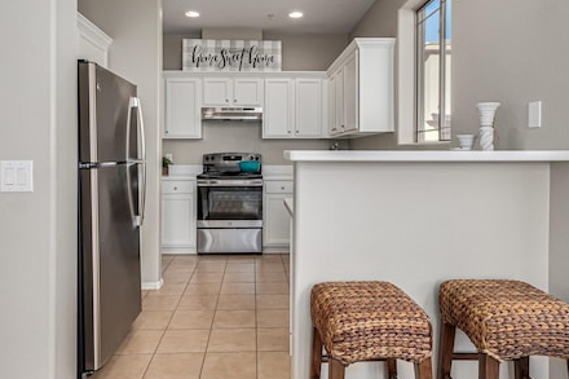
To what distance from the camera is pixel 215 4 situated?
445cm

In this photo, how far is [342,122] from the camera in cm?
467

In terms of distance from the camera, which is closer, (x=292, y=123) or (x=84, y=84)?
(x=84, y=84)

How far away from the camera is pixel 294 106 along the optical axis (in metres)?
5.40

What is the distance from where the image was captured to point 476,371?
200cm

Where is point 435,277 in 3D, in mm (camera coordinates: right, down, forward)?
(641, 371, 1952)

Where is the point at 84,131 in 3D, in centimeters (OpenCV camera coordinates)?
(-96, -28, 205)

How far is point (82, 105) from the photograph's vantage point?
202 centimetres

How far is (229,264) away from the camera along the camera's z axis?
4.84 meters

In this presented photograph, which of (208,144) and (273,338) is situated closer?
(273,338)

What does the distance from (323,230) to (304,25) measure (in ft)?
13.4

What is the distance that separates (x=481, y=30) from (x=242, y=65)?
338cm

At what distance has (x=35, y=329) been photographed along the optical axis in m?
1.71

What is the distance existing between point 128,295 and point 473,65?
2485mm

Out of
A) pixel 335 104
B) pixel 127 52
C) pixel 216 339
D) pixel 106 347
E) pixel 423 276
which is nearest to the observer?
pixel 423 276

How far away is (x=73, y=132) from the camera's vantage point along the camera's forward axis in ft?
6.36

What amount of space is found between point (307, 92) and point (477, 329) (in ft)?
13.9

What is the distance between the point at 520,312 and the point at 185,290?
2952 mm

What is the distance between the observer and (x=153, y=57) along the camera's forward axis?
3.76m

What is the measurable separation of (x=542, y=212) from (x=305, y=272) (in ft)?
3.43

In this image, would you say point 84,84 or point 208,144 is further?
point 208,144

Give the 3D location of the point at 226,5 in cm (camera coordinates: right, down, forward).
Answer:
(-61, -195, 450)

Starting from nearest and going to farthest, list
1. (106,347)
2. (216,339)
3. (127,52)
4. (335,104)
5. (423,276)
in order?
(423,276) → (106,347) → (216,339) → (127,52) → (335,104)
